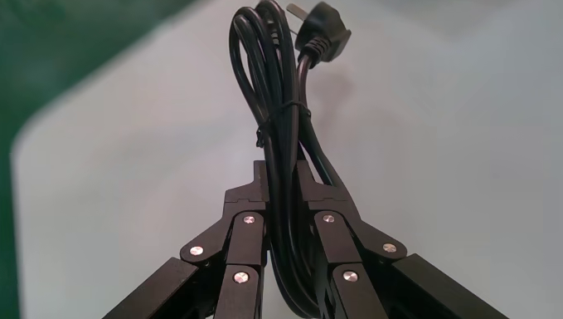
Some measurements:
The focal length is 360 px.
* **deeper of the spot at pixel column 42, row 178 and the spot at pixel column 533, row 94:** The spot at pixel column 42, row 178.
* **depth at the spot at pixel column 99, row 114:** 41.1 cm.
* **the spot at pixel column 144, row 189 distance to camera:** 32.8 cm.
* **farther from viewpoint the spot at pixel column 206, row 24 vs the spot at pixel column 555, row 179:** The spot at pixel column 206, row 24.
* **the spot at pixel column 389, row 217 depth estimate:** 24.4 cm.
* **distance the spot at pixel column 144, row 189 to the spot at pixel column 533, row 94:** 31.5 cm.
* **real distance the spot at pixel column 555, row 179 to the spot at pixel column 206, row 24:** 37.1 cm.
